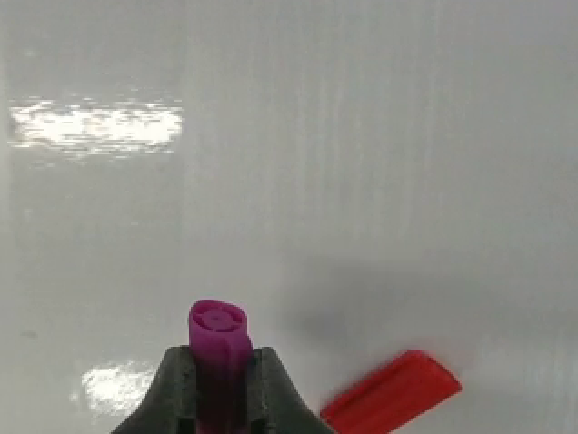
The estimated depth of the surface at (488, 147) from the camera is 17.2 centimetres.
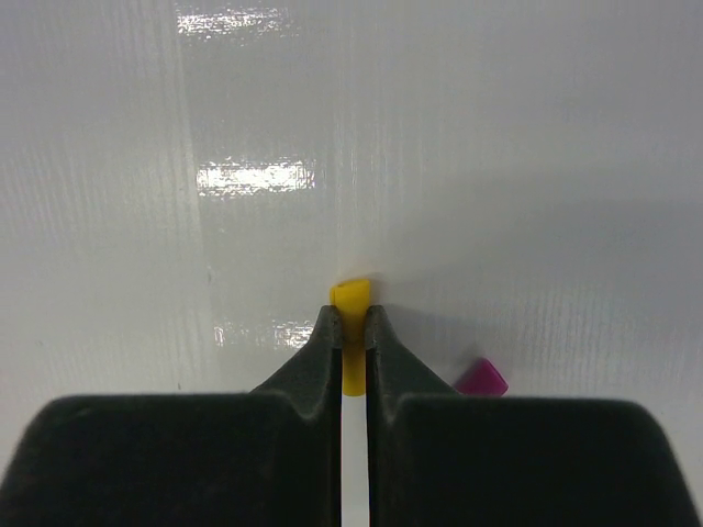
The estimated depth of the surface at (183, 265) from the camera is 15.4 centimetres.
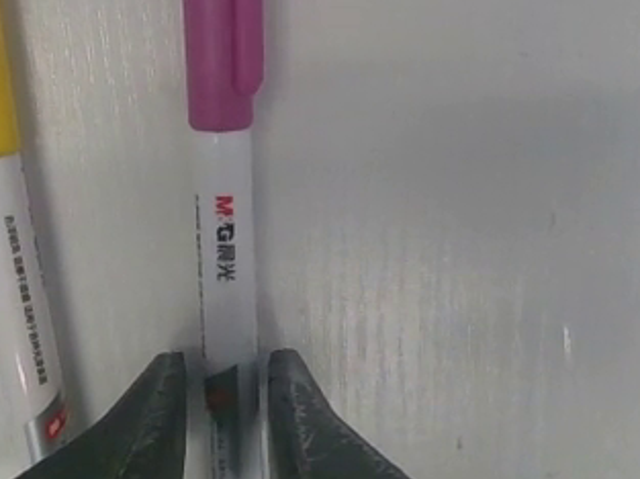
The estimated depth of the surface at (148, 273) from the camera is 14.3 centimetres.
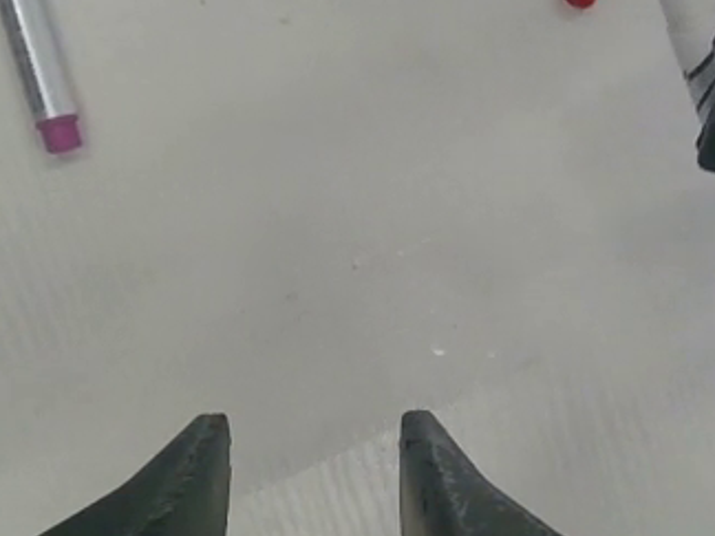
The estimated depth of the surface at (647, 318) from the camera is 28.8 centimetres.
